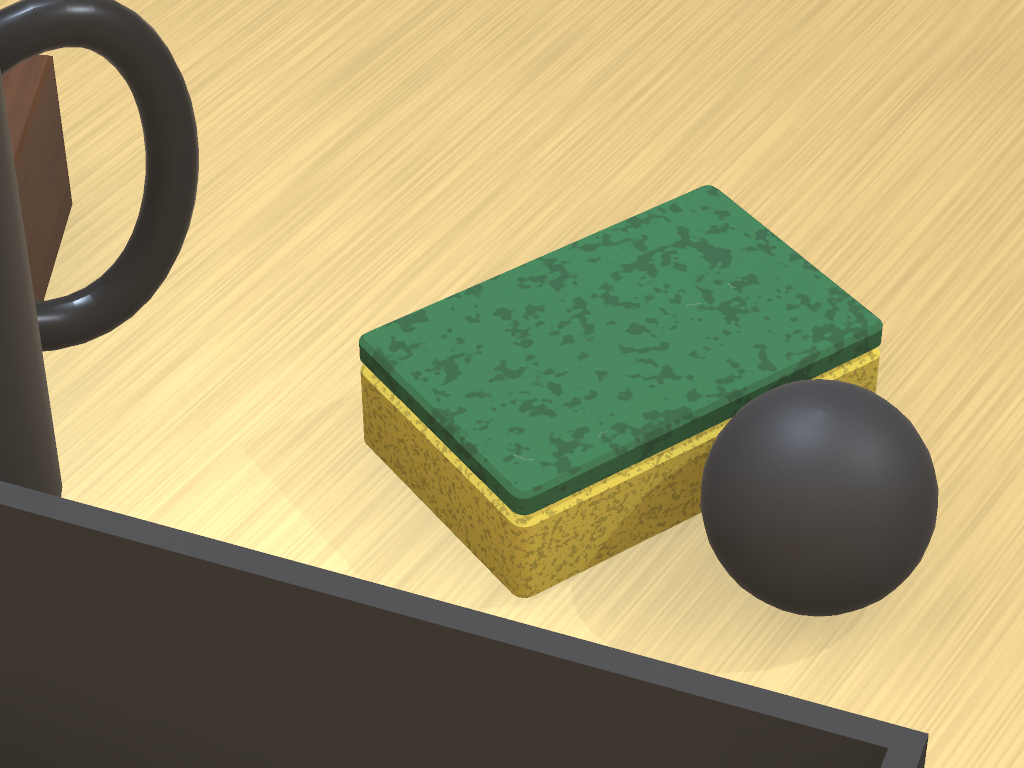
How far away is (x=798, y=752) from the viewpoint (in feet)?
1.336

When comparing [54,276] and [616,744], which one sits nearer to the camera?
[616,744]

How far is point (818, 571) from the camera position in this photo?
49.9 centimetres

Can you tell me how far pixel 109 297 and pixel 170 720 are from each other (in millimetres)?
115

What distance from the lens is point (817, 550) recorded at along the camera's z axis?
49.7 centimetres

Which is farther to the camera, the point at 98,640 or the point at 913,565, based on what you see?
the point at 913,565

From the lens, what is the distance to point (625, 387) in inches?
20.86

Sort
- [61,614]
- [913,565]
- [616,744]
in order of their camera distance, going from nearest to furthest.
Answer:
[616,744]
[61,614]
[913,565]

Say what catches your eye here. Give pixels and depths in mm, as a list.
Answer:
- ball (819, 497): 495 mm

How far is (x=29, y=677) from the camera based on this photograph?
46.4cm

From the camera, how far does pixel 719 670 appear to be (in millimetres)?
514

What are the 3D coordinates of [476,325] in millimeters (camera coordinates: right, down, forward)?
(-7, -11, 544)

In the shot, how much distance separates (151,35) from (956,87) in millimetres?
215

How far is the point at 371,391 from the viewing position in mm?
545

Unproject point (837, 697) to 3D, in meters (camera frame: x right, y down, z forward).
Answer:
(0.058, 0.056, 0.509)

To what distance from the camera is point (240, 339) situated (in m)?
0.585

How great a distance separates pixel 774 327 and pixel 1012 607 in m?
0.069

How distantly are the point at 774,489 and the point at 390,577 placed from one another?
79mm
